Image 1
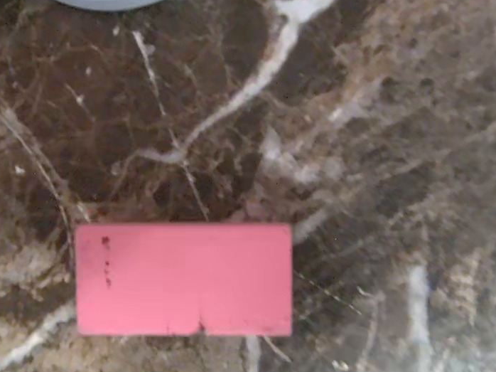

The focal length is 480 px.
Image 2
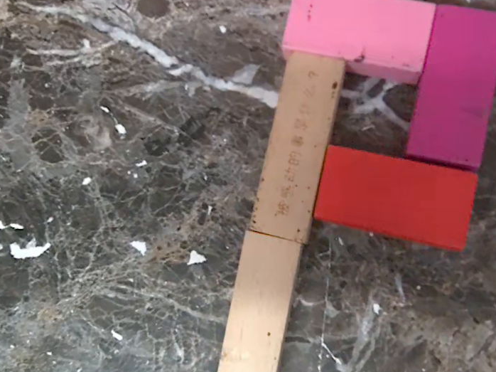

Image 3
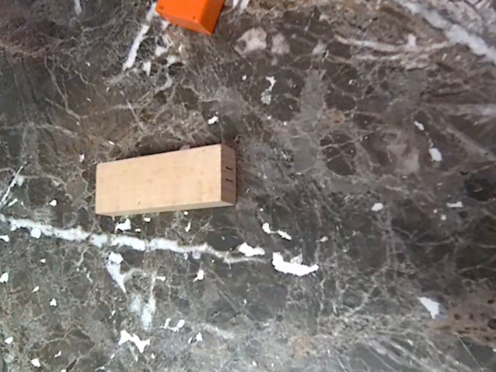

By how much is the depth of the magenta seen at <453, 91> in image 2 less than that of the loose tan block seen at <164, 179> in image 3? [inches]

1.4 inches

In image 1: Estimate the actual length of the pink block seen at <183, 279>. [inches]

2.4 inches

